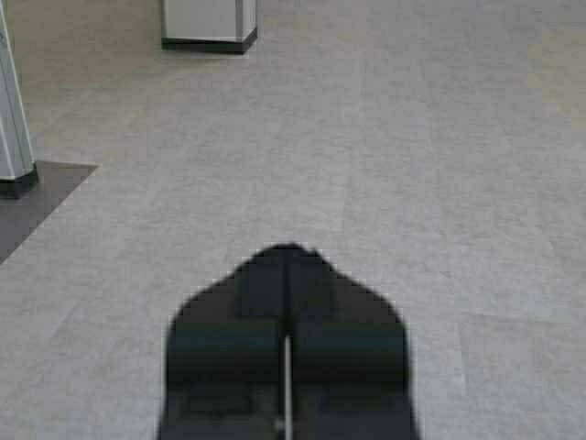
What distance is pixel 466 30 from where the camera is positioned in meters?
4.52

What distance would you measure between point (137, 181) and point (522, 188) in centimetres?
143.8

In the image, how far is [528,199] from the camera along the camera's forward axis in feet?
7.31

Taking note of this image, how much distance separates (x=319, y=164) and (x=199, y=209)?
58.0 centimetres

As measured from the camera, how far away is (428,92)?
128.08 inches

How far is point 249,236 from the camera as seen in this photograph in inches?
76.61

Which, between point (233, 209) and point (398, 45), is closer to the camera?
point (233, 209)

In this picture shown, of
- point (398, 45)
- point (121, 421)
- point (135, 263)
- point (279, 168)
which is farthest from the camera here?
point (398, 45)

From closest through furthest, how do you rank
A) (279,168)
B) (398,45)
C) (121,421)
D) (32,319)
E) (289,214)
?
(121,421)
(32,319)
(289,214)
(279,168)
(398,45)

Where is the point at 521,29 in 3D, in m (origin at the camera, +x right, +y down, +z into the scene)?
(1.696, -1.545, 4.572)

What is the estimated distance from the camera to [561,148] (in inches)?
104.23

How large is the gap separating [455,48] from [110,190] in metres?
2.77

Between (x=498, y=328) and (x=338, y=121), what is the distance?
1520 millimetres

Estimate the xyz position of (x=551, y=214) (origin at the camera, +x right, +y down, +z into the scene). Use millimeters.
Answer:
(898, -78, 2135)

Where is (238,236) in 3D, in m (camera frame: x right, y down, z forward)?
(-0.178, -0.002, 1.950)

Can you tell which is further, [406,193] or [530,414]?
[406,193]

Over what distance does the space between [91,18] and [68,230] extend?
3167mm

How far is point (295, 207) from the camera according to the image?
6.962 ft

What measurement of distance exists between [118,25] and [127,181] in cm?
259.2

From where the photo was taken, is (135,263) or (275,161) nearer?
(135,263)

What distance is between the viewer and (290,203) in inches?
84.30

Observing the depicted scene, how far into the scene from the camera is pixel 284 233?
1.98 m

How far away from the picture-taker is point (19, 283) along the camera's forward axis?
5.594 ft
